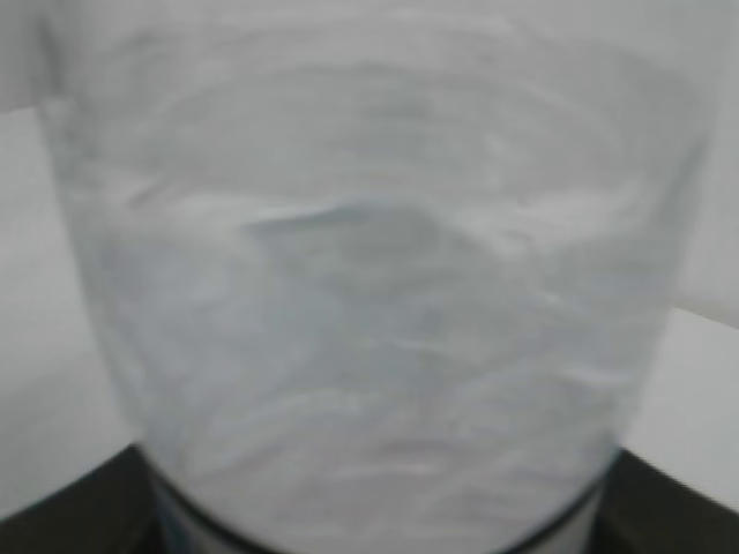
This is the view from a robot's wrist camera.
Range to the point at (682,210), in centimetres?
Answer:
~40.2 centimetres
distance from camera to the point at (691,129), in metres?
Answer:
~0.380 metres
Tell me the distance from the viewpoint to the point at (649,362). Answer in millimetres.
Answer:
~375 millimetres
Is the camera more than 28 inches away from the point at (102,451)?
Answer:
no
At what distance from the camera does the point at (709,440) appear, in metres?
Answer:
~0.319 metres
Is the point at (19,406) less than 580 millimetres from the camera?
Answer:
yes
